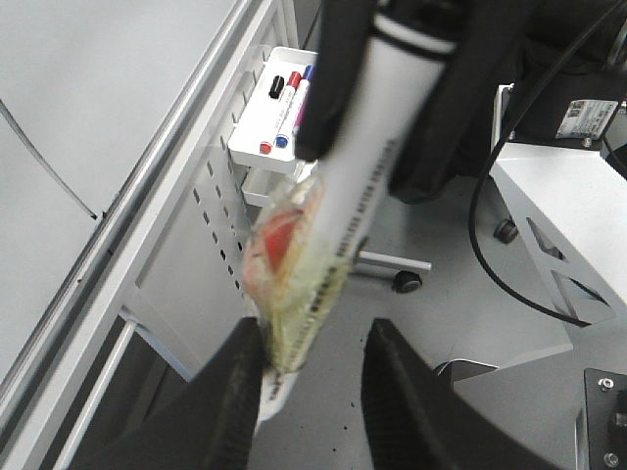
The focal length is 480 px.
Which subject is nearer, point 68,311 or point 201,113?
point 68,311

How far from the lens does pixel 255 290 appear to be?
4.26 inches

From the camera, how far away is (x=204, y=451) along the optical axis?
63 millimetres

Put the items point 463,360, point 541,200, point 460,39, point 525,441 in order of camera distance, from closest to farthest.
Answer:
point 460,39
point 541,200
point 525,441
point 463,360

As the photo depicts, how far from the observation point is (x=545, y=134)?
44.6 centimetres

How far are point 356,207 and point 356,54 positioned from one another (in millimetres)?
29

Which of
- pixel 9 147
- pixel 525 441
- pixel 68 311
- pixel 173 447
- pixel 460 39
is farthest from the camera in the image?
pixel 525 441

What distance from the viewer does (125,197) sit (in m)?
0.381

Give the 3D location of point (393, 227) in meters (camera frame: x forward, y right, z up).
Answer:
(1.310, 0.215, -0.033)

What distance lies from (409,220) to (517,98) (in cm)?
90.8

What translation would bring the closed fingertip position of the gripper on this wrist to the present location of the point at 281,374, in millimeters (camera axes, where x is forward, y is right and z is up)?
(-5, -7, -4)

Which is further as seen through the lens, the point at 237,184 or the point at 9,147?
the point at 237,184

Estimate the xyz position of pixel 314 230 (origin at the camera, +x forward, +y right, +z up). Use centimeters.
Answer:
(9.9, 0.0, -0.3)

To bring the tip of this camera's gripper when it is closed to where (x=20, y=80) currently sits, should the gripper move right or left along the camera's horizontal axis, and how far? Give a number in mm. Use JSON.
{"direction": "left", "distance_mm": 163}

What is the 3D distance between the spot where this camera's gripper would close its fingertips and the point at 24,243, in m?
0.248

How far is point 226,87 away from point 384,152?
1.529 feet

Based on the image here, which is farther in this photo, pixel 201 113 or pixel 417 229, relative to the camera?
pixel 417 229

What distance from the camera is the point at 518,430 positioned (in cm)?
57.2

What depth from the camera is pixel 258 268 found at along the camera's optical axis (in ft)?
0.350

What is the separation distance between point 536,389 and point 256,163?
42.3 cm

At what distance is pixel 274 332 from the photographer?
0.352 ft

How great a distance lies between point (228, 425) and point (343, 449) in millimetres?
1045

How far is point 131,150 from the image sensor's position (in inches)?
15.08

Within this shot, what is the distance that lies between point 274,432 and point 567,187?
82.2cm

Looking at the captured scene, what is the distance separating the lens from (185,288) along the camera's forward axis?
53.5cm

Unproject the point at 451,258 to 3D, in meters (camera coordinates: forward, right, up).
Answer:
(1.243, 0.352, -0.112)

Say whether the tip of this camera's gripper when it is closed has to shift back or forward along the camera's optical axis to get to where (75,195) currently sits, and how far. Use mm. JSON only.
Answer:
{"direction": "forward", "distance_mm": 213}
